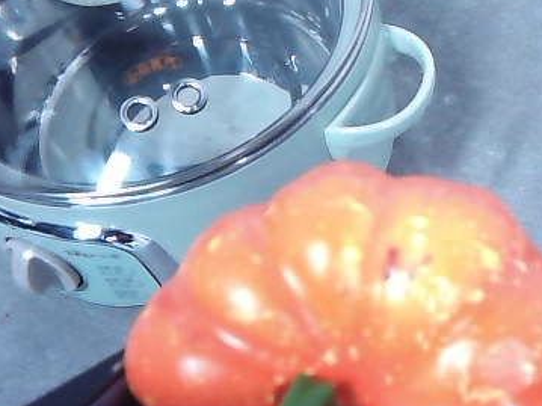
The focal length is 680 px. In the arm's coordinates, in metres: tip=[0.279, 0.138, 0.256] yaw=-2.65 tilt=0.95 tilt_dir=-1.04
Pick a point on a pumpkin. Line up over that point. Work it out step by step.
Pumpkin: pixel (372, 394)
Going straight down, the gripper lands at: (367, 357)
Gap right in the image ≈ 0.002 m
Gap up in the image ≈ -0.017 m
Image right, in the arm's axes = (cos(yaw), sin(yaw)) = (cos(-2.65), sin(-2.65)) = (-0.882, -0.472)
Image up, in the arm's axes = (-sin(yaw), cos(yaw)) = (0.472, -0.882)
Move = gap right × image right + gap up × image up = 0.002 × (-0.882, -0.472) + (-0.017) × (0.472, -0.882) = (-0.010, 0.014) m
New position = tip + move = (0.279, 0.138) + (-0.010, 0.014) = (0.269, 0.152) m
Distance to move = √((-0.010)² + 0.014²) = 0.017 m
Already lined up (within 0.02 m)? 0.017 < 0.02, so yes
